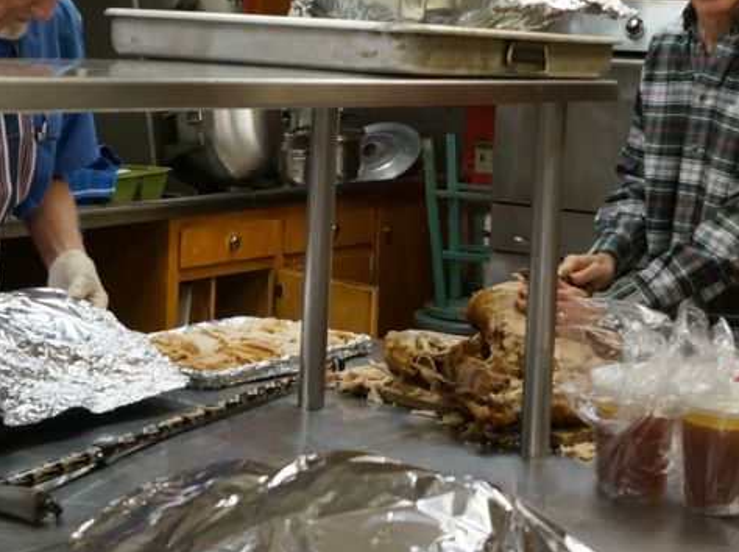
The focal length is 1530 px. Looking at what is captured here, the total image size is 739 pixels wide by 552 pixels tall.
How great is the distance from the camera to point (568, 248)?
4446 mm

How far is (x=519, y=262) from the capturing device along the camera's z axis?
4523 mm

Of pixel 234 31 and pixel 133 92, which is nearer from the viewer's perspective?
pixel 133 92

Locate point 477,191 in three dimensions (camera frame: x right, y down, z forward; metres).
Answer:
(0.35, -0.28, 5.02)

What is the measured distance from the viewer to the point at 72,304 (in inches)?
85.3

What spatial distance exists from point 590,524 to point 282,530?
0.59 m

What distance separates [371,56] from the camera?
1.62m

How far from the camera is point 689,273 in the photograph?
2.58 meters

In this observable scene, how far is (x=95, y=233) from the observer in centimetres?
452

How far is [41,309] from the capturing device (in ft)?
6.91

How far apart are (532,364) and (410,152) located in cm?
331

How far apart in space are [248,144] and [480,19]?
9.05ft

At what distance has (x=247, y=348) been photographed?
7.74ft

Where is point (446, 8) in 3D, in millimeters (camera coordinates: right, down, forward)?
(90, -311, 1795)

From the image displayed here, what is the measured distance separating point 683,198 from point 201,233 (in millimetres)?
2024

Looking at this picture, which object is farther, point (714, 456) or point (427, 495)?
point (714, 456)

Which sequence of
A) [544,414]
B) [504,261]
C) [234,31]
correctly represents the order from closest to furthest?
[234,31]
[544,414]
[504,261]

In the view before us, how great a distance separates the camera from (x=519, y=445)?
81.4 inches

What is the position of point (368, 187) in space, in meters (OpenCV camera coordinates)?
(0.00, -0.29, 5.10)

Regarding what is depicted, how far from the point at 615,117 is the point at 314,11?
2521mm

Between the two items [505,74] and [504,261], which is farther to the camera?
[504,261]

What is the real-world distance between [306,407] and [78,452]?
17.0 inches

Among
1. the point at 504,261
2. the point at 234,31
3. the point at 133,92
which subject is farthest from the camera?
the point at 504,261
